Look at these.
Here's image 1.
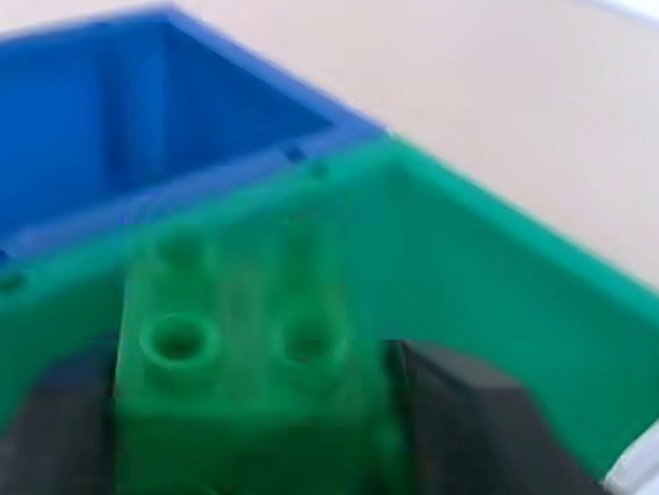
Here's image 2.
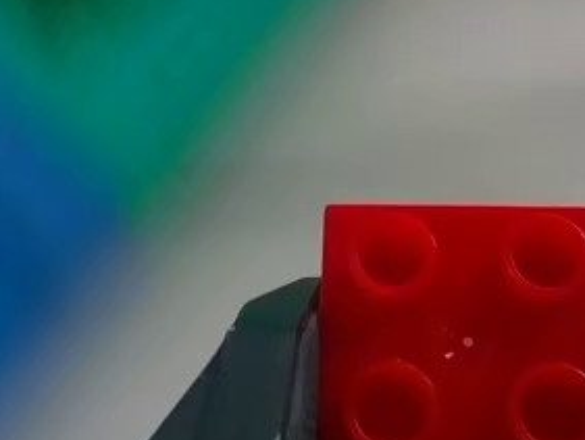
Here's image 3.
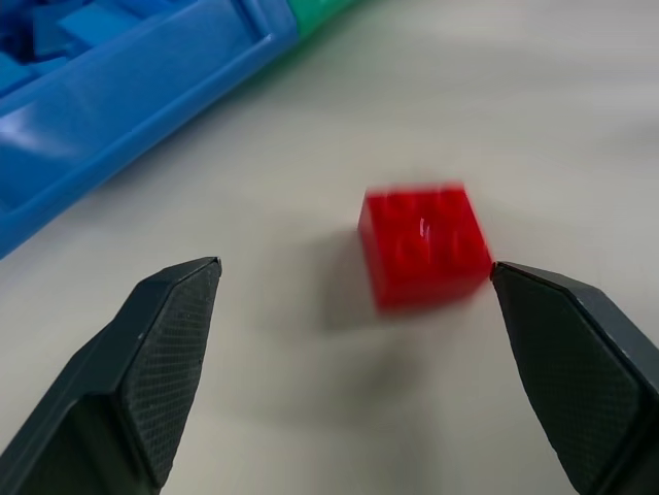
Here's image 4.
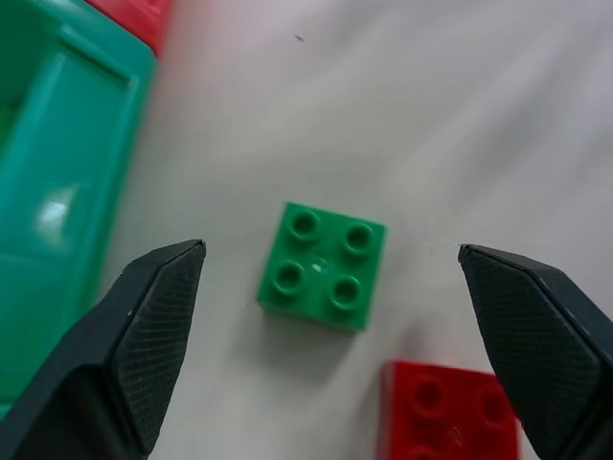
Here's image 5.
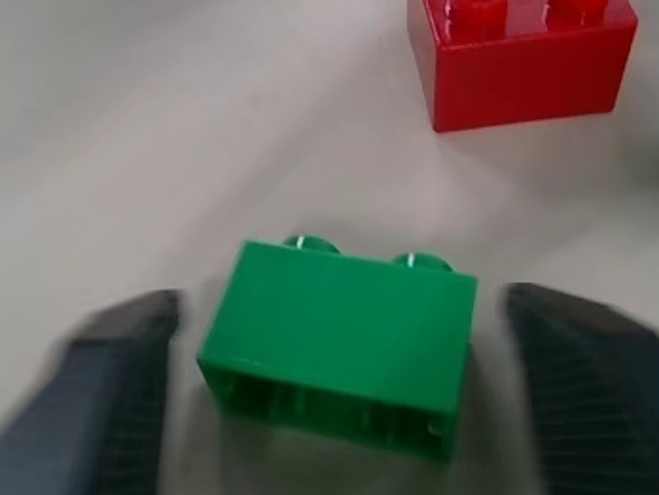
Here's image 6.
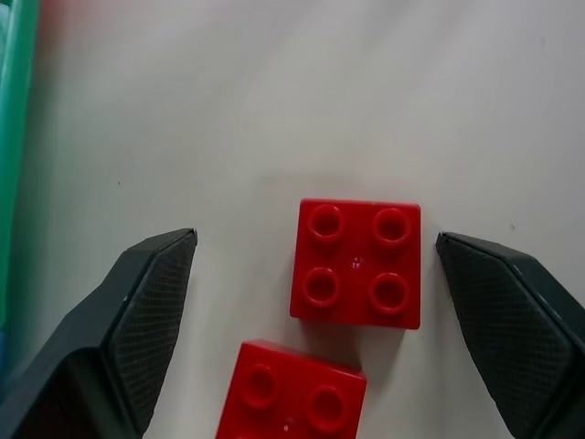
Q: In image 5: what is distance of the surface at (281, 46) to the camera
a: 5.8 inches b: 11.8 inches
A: a
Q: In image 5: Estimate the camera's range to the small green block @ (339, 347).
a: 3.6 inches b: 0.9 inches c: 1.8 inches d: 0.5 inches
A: a
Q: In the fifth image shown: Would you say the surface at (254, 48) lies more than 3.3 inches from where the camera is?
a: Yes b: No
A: a
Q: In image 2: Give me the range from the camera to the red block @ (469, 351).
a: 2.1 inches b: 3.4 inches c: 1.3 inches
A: b
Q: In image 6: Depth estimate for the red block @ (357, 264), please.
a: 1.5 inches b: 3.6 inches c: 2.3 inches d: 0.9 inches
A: b
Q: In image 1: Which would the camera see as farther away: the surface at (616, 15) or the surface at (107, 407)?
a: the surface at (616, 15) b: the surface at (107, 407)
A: a
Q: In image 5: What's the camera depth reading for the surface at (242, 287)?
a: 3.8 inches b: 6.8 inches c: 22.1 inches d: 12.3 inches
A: a
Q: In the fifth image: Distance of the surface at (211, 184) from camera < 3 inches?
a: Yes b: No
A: b
